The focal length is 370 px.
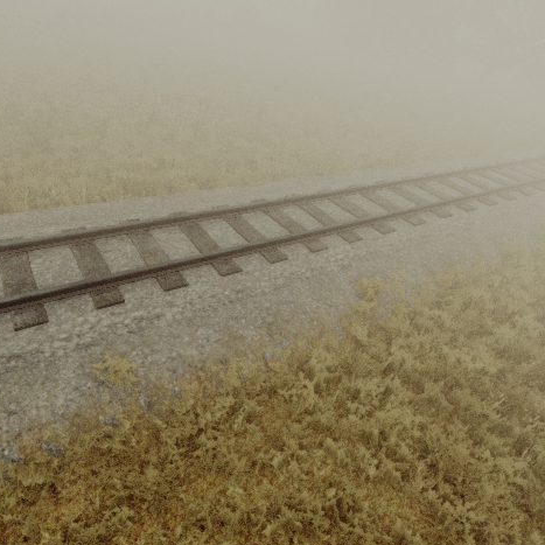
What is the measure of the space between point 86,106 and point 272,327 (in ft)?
44.6

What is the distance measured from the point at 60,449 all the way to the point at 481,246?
32.6 feet

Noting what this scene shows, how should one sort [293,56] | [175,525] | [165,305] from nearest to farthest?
[175,525] → [165,305] → [293,56]

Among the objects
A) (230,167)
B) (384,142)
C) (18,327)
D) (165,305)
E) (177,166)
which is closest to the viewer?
(18,327)

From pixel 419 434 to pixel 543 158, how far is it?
17371mm

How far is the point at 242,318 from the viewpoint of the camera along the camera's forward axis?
6.20m

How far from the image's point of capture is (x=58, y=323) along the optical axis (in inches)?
209

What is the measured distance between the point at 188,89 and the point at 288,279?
15730 mm

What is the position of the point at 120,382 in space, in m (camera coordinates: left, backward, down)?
(1.98, -4.76, 1.43)

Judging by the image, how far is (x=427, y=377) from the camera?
6027mm

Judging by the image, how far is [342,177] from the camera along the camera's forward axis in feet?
40.8

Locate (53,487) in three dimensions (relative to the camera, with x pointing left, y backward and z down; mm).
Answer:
(2518, -4123, 2467)

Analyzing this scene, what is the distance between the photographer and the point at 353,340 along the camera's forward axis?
22.2ft

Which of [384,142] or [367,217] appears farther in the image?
[384,142]

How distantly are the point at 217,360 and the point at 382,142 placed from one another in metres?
14.8

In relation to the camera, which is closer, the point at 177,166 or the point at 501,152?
the point at 177,166

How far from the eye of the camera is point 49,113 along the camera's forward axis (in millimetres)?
14185

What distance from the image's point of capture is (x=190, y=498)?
431 cm

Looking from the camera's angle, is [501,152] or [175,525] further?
[501,152]

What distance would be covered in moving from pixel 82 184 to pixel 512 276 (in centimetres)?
1059

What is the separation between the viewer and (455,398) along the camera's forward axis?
5861 millimetres

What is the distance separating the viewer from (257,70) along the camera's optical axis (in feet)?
94.1
